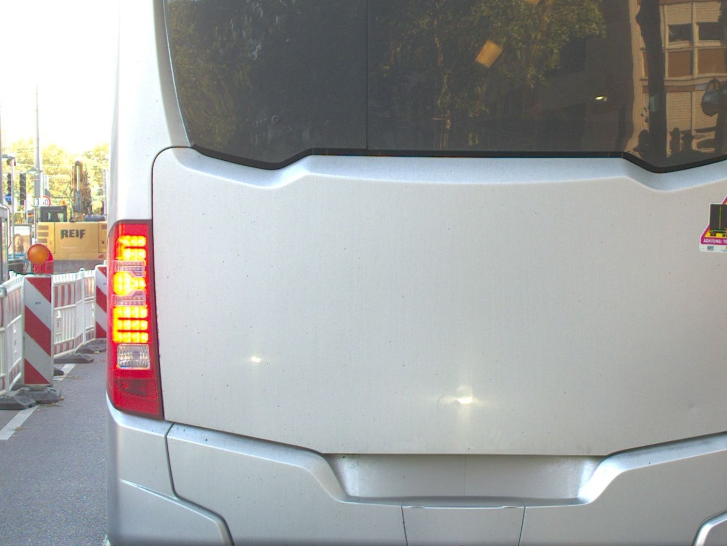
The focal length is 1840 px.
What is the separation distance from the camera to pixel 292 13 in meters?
6.32

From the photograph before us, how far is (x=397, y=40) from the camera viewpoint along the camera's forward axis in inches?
247

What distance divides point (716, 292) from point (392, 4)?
1473mm

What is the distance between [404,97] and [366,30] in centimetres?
26

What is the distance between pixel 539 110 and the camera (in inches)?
247

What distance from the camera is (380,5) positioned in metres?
6.28

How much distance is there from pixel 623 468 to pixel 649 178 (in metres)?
0.99

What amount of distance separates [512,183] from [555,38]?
517 mm

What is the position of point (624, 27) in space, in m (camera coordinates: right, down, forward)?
(0.89, -0.83, 6.27)

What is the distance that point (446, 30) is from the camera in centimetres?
625

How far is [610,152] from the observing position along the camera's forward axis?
246 inches

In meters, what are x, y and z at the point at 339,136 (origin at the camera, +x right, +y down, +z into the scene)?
(-0.08, -0.46, 6.25)

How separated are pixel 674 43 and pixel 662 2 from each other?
0.14m

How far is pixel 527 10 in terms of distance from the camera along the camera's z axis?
6.25 m

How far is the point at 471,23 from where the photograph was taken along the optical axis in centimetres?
623

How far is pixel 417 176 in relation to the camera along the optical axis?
6.25 metres

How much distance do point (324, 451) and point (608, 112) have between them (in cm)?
151

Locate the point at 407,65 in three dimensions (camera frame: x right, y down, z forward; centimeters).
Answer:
(15, -71, 627)
